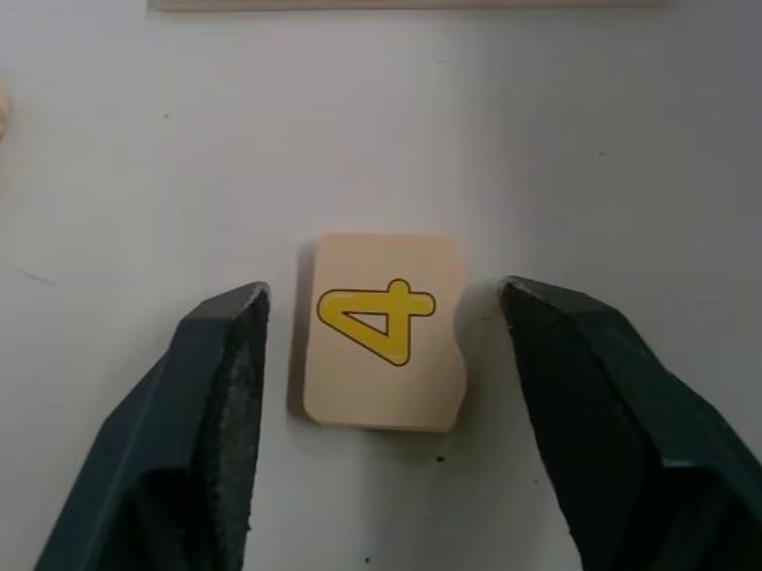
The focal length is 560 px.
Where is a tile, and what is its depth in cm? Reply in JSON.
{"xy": [385, 368], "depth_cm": 9.6}
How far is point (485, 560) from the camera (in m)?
0.08
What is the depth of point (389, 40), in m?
0.13
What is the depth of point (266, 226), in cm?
10.9
